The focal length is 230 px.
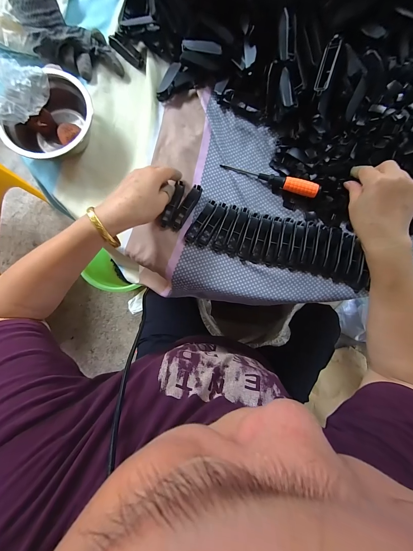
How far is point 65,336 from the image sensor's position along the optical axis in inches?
45.12

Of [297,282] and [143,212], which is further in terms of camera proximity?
[297,282]

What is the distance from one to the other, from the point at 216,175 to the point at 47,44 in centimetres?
33.1

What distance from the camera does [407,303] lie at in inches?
11.39

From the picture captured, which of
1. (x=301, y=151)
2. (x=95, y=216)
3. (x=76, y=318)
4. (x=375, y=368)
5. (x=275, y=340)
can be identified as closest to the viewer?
(x=95, y=216)

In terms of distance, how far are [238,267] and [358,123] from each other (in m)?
0.272

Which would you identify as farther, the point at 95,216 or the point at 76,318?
the point at 76,318

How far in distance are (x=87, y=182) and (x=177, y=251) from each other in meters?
0.185

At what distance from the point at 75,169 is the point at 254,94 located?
32.0cm

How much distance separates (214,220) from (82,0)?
1.535ft

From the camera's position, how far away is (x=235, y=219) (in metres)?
0.361

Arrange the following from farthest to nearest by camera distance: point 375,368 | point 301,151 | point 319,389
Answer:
point 319,389 → point 301,151 → point 375,368

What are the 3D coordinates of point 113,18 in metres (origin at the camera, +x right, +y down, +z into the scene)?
(-0.162, -0.446, 0.407)

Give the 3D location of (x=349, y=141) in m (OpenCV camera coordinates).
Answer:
(0.211, -0.199, 0.347)

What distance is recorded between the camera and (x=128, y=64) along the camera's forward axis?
15.75 inches

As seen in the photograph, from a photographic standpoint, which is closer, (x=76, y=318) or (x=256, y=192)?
(x=256, y=192)

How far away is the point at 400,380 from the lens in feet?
1.008

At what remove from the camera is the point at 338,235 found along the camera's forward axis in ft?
1.195

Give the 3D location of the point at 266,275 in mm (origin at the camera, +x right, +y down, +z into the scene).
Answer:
(93, 0, 365)

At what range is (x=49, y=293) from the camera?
11.88 inches

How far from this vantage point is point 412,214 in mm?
287

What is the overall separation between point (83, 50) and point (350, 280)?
56.3cm

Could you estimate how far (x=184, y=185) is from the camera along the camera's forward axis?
375 mm
